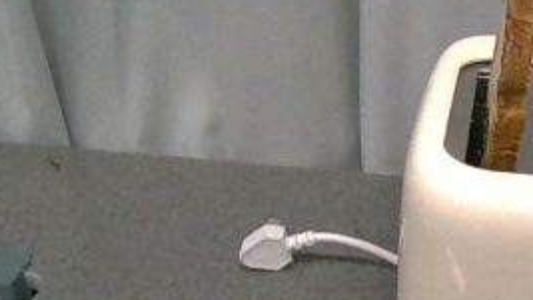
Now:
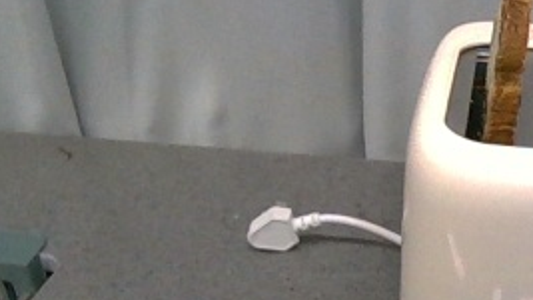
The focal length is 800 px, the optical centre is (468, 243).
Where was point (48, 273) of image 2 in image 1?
[33, 292]
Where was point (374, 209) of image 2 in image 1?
[370, 225]
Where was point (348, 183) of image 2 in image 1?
[344, 197]
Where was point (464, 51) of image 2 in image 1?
[464, 67]
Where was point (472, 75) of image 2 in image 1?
[472, 92]
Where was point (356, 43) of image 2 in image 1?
[353, 53]
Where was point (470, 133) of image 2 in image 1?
[470, 153]
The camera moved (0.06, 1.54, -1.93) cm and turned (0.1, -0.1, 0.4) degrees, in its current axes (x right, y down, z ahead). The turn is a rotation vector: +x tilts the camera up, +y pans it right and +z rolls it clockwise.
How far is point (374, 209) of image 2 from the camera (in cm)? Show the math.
Same point in image 1: (370, 225)
Lens distortion: small
With the camera's turn undone = (370, 225) rotated by (-0.1, 0.1, -0.4) degrees = (371, 227)
Disparity in y = 227 - 209 = 18 px
Pixels from centre = 227 - 243 = -16 px
Depth = (focal length * move down - pixels from centre * move ahead) / disparity = (800 * 1.54 - (-16) * (-1.93)) / 18 = (1232 - 30.88) / 18 = 1201.12 / 18 = 66.7 cm
